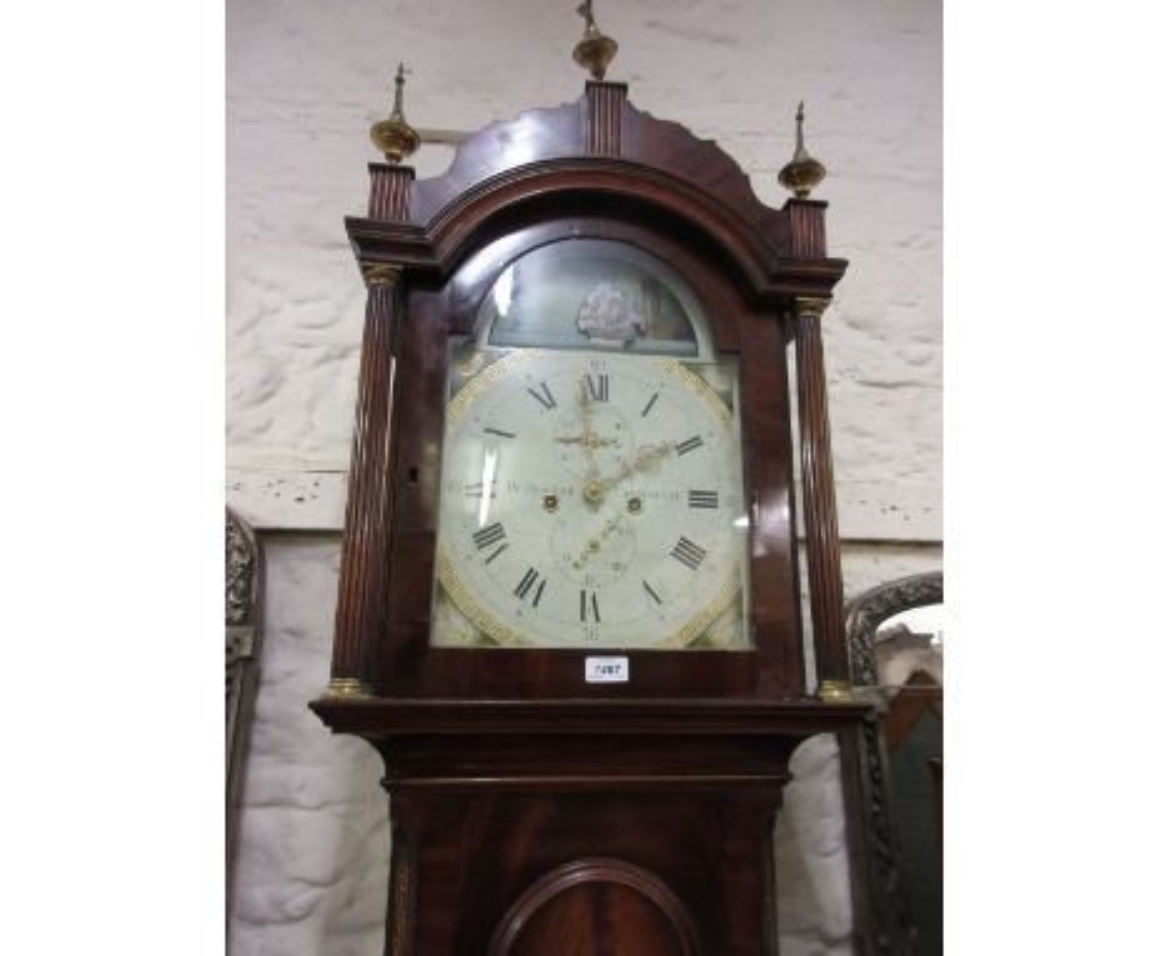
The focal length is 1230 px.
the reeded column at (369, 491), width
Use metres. 0.04
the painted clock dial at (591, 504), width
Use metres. 0.32
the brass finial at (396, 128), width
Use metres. 0.05
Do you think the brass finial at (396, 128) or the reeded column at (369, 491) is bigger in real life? reeded column
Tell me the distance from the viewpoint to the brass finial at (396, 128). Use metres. 1.32
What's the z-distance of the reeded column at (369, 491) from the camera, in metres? 1.23
